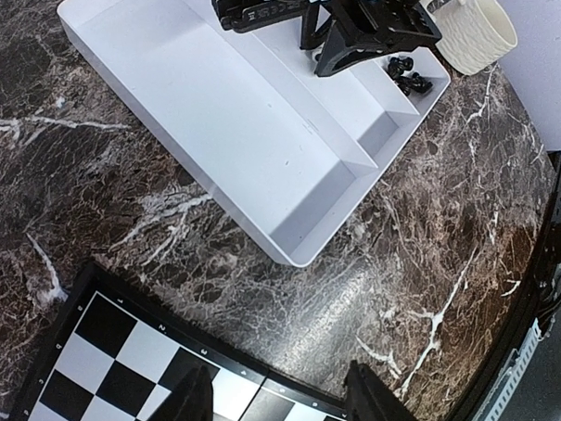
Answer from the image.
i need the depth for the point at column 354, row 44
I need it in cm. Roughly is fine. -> 18 centimeters
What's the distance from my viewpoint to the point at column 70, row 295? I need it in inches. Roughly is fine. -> 7 inches
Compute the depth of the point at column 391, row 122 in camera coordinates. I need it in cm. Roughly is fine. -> 28 centimeters
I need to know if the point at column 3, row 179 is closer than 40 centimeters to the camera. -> Yes
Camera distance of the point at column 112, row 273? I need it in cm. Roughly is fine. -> 19 centimeters
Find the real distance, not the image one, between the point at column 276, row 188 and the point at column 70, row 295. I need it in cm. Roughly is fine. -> 16 centimeters
